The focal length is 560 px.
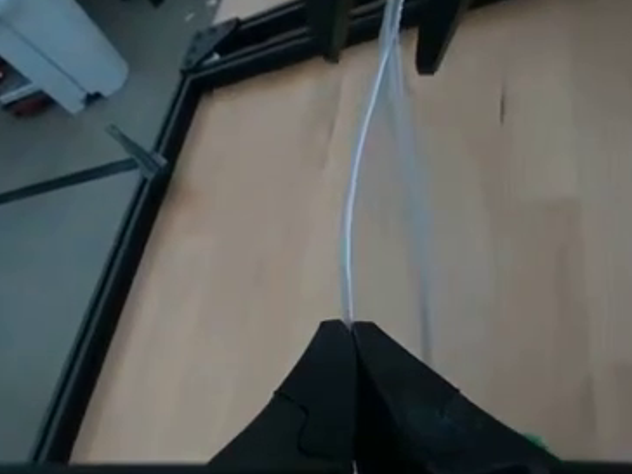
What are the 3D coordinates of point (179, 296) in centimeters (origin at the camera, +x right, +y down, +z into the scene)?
(-10.8, 4.7, 44.0)

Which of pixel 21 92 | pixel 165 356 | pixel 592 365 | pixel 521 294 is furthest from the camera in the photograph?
pixel 21 92

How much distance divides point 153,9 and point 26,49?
2.384 ft

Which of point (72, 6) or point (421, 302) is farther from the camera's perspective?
point (72, 6)

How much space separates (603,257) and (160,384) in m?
0.30

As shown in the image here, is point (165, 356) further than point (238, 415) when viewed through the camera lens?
Yes

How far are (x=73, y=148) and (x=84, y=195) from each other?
367 mm

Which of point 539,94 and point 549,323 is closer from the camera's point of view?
point 549,323

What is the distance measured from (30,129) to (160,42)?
82.1 cm

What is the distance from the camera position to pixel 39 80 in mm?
2457

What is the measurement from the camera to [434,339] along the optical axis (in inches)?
12.57

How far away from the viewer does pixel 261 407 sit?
0.35 metres

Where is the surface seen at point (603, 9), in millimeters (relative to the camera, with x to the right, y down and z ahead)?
(196, -155, 391)

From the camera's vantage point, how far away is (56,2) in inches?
88.78

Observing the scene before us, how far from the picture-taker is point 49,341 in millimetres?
1791

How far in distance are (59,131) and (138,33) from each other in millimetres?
615

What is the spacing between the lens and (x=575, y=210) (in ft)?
1.06

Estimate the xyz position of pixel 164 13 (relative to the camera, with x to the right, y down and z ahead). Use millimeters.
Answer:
(-739, -1085, 2721)

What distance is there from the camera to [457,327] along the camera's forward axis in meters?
0.32

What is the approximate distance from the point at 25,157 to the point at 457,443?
2.95 m

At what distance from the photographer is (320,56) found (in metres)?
0.52

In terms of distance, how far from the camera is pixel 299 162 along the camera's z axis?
456 millimetres

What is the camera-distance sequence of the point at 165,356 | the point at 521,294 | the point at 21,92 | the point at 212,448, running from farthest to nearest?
the point at 21,92 > the point at 165,356 > the point at 212,448 > the point at 521,294
